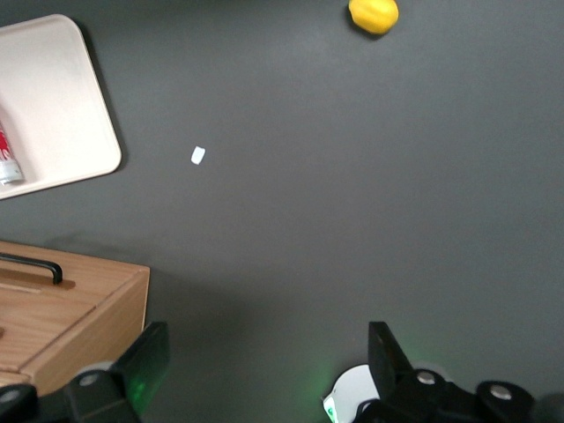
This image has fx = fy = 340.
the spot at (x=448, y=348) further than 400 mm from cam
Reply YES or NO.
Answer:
YES
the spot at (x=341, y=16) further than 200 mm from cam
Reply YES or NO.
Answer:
YES
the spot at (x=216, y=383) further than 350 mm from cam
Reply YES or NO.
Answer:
YES
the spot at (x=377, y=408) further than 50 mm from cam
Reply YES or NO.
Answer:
YES
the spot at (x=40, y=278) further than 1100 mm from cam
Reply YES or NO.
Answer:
NO
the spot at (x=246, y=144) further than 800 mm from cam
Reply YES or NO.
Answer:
NO
